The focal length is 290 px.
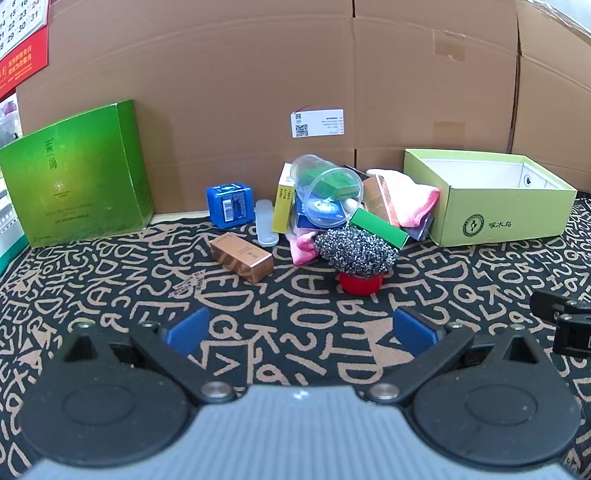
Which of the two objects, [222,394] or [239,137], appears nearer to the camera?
[222,394]

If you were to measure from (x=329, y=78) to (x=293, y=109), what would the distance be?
0.242 ft

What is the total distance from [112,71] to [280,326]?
0.462 meters

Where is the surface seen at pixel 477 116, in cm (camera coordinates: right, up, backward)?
(33.1, 22.5, -41.1)

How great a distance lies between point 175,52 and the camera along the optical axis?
33.9cm

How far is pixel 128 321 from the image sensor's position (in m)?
0.257

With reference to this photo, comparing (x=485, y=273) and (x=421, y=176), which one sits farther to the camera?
(x=421, y=176)

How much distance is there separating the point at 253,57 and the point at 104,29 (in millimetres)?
272

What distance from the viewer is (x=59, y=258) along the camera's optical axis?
1.158 feet

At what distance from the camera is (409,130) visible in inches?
16.78

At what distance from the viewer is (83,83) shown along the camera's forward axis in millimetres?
338

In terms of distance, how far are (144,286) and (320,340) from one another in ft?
0.703

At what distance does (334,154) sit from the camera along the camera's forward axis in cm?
44.5

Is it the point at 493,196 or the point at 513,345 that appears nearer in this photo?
the point at 513,345

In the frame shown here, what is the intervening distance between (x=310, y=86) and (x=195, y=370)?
1.362 feet

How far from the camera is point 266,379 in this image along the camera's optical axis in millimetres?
207

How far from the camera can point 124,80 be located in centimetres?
35.0

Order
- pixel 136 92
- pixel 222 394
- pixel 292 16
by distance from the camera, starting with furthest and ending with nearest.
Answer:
1. pixel 136 92
2. pixel 292 16
3. pixel 222 394

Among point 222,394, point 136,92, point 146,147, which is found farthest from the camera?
point 146,147

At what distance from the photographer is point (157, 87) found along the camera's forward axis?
14.42 inches

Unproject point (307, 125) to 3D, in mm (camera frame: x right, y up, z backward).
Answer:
(19, 176, -418)

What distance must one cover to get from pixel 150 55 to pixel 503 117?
63.2 cm

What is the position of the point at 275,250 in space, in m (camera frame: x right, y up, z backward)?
(-0.025, -0.013, -0.365)
